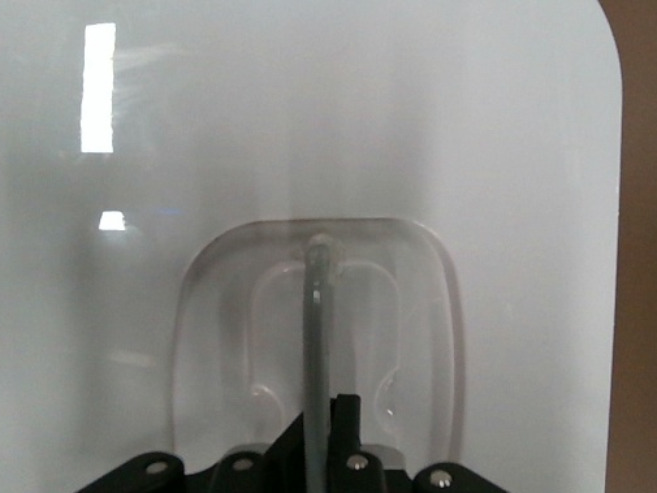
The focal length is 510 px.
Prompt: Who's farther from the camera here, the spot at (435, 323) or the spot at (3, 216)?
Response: spot at (435, 323)

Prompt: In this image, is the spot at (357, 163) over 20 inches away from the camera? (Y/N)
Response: N.

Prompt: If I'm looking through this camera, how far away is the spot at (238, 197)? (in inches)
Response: 8.5

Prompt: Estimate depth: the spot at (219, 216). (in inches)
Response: 8.5

